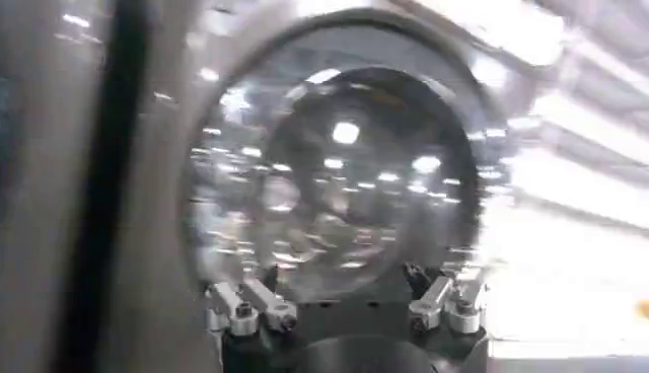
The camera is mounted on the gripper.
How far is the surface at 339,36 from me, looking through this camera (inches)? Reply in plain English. Seen from the camera, the surface at 339,36 lies at a depth of 19.7 in.
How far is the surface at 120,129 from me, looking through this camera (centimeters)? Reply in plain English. The surface at 120,129 sits 40.3 cm from the camera.
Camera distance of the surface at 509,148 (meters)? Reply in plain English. Along the camera's viewing axis, the surface at 509,148 is 0.656 m out.
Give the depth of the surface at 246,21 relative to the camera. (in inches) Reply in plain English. The surface at 246,21 is at a depth of 17.2 in.
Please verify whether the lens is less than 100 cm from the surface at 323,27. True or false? true
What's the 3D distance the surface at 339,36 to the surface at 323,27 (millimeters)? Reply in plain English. Measured point to point, the surface at 339,36 and the surface at 323,27 are 26 mm apart.
